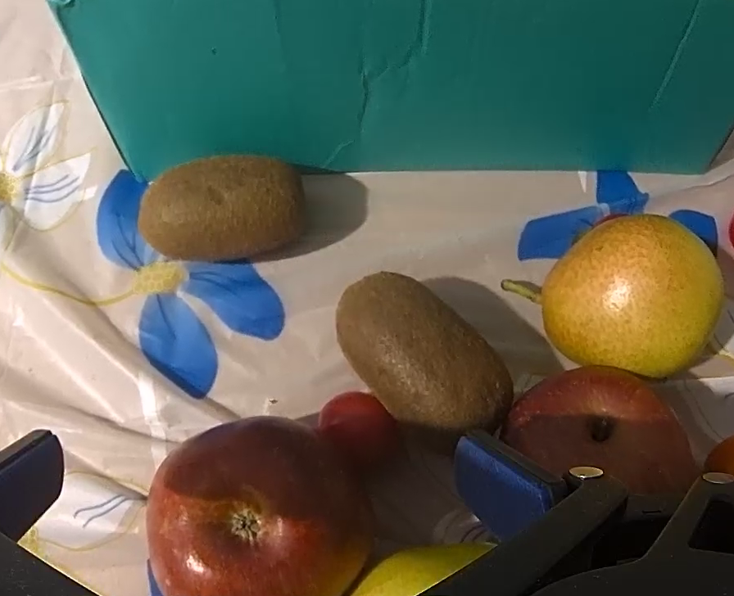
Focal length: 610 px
How far is the surface at 151,45 from me, looking through this camera (cm)? No need to be exact.
19 cm
Can you tell if the point seen at 419,75 is closer to the camera than the red apple seen at 255,526? (yes/no)
No
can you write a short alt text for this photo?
a gripper reaches over assorted fruit on a flowery tablecloth in front of a teal box.
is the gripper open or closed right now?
it's open
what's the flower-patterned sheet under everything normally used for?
covering and protecting a table
Determine whether the surface at 202,157 is located at a distance greater than 57 cm from the camera. (yes/no)
No
